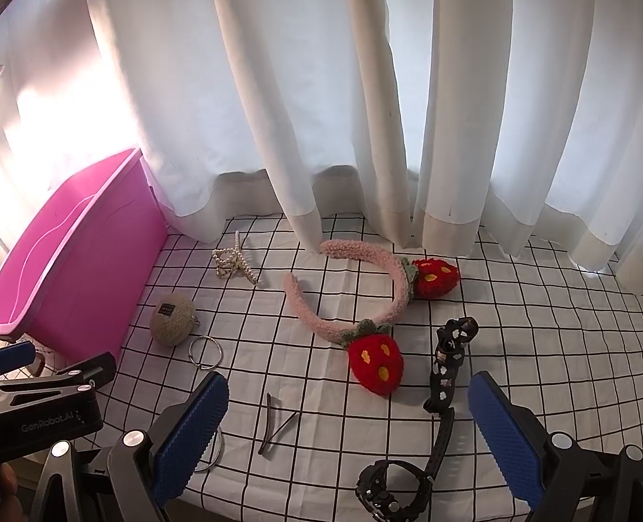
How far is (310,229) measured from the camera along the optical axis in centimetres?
41.8

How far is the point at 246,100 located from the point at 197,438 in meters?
0.320

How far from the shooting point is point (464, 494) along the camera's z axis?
205 millimetres

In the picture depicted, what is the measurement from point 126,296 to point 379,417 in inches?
15.63

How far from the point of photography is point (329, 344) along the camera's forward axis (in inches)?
13.48

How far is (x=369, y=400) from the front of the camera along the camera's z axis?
0.293m

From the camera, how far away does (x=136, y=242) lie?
1.377ft

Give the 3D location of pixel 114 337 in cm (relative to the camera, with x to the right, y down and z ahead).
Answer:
(-30.8, 10.0, 35.5)

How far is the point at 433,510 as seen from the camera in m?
0.201

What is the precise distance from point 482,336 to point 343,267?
20.9 centimetres

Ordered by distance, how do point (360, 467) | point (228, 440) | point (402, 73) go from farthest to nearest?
point (402, 73) → point (228, 440) → point (360, 467)

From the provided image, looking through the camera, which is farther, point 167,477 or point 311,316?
point 311,316

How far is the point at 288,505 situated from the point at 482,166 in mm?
425

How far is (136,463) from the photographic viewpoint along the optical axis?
2.10 inches

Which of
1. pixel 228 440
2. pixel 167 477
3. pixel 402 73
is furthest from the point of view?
pixel 402 73

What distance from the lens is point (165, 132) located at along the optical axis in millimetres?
350

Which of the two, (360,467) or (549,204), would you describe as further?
(549,204)

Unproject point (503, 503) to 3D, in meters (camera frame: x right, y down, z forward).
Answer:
(0.182, 0.243, 0.186)

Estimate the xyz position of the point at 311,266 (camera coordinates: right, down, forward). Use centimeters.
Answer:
(-1.5, 0.8, 42.9)

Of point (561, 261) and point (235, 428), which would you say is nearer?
point (235, 428)

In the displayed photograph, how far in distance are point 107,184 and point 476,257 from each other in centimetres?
53.9

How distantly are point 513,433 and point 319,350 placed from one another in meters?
0.289

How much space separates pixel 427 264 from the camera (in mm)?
364
